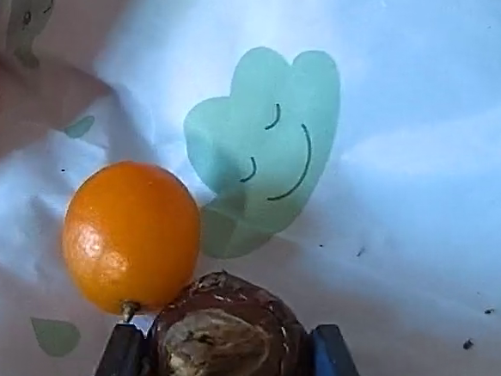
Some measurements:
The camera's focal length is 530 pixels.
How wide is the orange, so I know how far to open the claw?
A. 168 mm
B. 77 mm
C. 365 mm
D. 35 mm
D
